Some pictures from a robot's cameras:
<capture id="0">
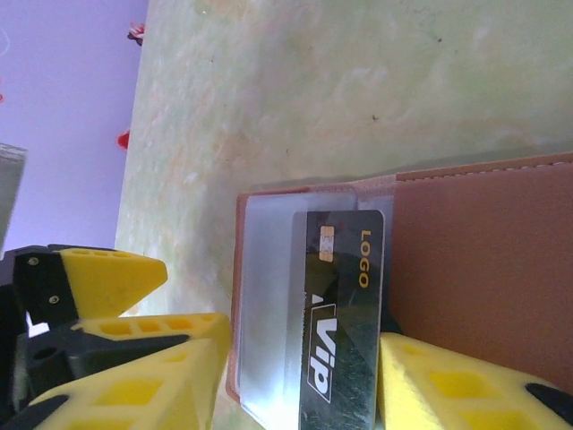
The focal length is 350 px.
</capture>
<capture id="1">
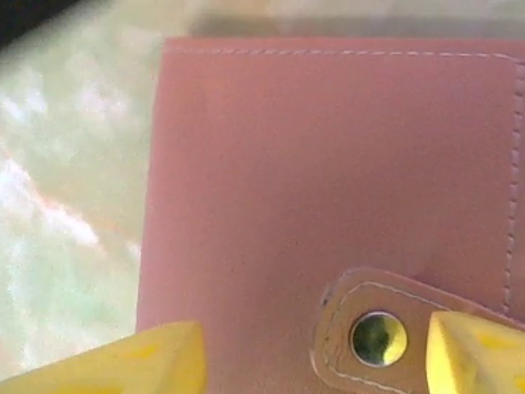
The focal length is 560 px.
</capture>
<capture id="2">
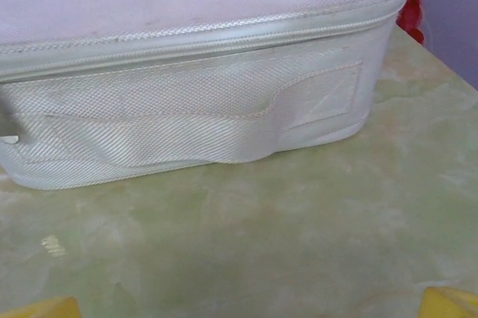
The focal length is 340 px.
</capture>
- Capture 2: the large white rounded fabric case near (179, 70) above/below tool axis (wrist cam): Up by 5.0 cm.
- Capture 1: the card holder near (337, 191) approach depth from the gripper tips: 1.8 cm.
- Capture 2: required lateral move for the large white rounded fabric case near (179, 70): Left.
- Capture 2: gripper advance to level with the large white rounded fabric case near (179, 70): 9.8 cm.
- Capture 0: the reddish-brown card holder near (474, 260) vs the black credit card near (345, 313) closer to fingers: The black credit card.
